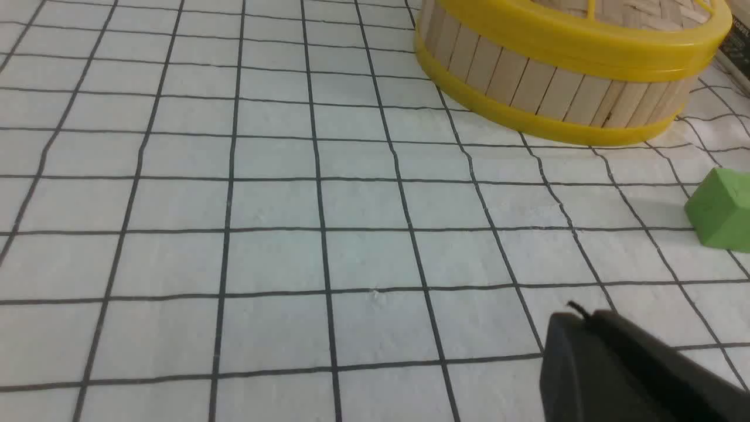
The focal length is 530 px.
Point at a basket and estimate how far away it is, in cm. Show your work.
Location: (551, 88)
Edge pixels: (425, 72), (701, 72)
Span in pixels = 701 - 425 = 276 px
Real span ≈ 18.9 cm
Distance = focal length · real span / span in pixels = 530 · 18.9 / 276 = 36.3 cm
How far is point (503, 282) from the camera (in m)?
0.27
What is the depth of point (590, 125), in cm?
36.5
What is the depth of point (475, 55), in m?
0.36
